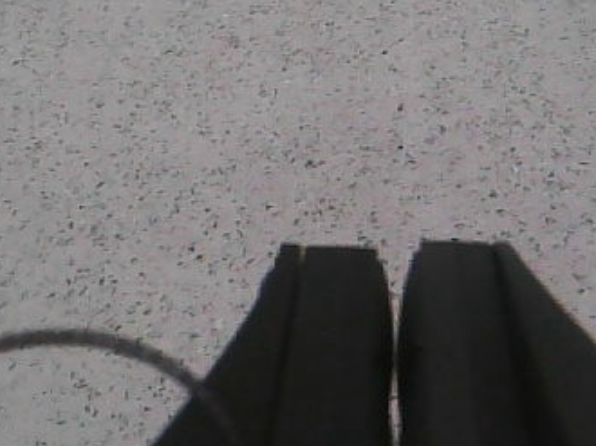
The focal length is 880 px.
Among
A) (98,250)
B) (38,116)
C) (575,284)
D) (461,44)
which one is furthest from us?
(38,116)

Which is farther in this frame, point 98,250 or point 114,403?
point 98,250

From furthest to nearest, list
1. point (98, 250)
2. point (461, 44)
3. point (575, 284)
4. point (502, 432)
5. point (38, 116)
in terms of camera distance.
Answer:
point (38, 116), point (461, 44), point (98, 250), point (575, 284), point (502, 432)

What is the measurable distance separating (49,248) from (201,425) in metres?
0.267

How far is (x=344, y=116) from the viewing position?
344 millimetres

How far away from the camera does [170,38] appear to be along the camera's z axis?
39.9 cm

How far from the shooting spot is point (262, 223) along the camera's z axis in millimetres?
320

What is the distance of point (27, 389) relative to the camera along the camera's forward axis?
11.85 inches

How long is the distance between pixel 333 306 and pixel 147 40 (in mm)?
323

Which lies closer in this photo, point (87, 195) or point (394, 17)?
point (87, 195)

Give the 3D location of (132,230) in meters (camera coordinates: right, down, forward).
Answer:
(-0.059, 0.002, 0.331)

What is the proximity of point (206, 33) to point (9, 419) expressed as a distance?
0.180 meters

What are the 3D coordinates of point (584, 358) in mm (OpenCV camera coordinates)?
(27, 13, 83)

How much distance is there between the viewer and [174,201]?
33.5 centimetres

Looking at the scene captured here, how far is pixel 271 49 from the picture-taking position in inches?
14.91

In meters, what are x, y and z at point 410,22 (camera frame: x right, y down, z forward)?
(0.048, -0.086, 0.371)

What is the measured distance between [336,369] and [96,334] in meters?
0.229

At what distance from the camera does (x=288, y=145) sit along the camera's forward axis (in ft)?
1.119

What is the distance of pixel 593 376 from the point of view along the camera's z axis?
0.262 ft

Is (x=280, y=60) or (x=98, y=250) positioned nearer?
(x=98, y=250)

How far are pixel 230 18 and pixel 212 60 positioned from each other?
0.028 metres

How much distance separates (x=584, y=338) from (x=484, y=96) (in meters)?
0.259

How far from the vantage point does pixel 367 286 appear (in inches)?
4.07
